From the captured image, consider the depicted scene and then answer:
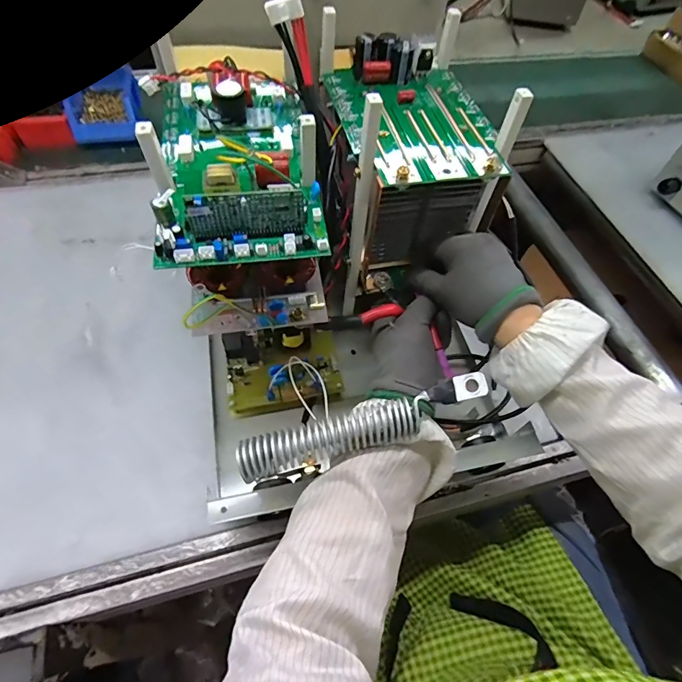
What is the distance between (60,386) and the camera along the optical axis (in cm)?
50.3

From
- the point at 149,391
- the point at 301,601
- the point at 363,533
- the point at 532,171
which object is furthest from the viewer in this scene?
the point at 532,171

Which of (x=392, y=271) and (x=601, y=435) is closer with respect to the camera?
(x=601, y=435)

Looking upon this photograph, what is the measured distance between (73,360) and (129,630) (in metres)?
0.338

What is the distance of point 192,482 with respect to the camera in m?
0.444

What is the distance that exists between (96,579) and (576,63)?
4.485ft

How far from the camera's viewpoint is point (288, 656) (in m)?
0.248

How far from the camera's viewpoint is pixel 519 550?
0.544 meters

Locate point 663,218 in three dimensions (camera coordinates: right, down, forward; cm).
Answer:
(57.8, -22.0, 72.3)

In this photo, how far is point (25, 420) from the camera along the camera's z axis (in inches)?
18.64

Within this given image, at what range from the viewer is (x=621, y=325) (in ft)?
2.008

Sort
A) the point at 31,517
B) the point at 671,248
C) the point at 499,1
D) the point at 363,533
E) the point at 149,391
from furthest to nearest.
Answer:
the point at 499,1 > the point at 671,248 > the point at 149,391 > the point at 31,517 > the point at 363,533

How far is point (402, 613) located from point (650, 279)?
0.666 meters

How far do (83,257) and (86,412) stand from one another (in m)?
0.244

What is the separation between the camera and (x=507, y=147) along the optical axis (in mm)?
359

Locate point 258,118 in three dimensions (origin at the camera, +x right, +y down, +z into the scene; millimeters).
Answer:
(-73, -198, 370)

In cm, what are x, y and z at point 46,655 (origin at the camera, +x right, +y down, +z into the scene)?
(-24.6, 26.3, 34.2)

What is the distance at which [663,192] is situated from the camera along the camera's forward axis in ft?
2.403

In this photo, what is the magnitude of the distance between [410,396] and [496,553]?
0.334 metres

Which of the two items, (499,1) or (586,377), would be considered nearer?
(586,377)

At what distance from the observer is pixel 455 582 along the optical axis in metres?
0.532

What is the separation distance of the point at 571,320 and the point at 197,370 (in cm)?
41.3

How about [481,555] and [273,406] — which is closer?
[273,406]
